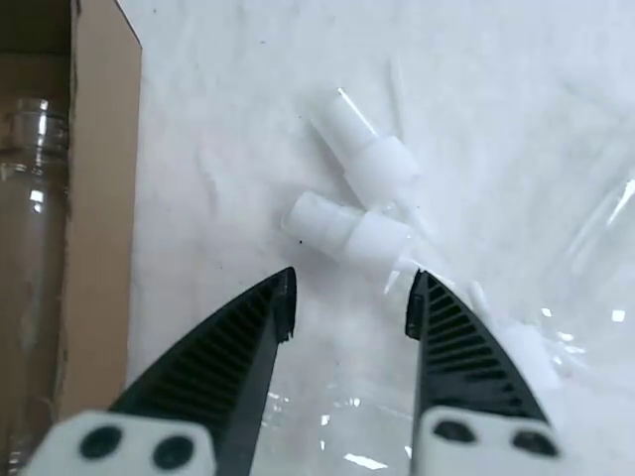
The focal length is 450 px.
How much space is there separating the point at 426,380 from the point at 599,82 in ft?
0.540

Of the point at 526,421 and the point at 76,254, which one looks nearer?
the point at 526,421

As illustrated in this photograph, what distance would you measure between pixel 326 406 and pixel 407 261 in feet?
0.196

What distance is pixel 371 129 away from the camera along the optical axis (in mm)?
166

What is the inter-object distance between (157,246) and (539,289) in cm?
14.5

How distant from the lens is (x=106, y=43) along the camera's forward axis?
0.133 meters

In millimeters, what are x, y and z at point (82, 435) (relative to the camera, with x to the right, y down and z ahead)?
(-40, 32, 74)

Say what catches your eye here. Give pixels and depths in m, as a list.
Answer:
- boxed bottle [30, 248]: 0.159 m
- box wall [99, 198]: 0.129 m

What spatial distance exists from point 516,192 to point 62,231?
17.2cm

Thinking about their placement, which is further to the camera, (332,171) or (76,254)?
(332,171)

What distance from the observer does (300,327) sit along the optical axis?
166 mm

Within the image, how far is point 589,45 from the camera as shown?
0.632 ft

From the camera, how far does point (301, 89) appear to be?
7.07 inches

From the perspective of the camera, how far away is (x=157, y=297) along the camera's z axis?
0.532ft

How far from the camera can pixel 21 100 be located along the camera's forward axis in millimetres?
164

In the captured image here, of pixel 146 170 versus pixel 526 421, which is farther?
pixel 146 170

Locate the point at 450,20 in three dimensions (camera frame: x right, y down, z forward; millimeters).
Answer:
(53, -92, 190)

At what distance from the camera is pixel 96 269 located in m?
0.128
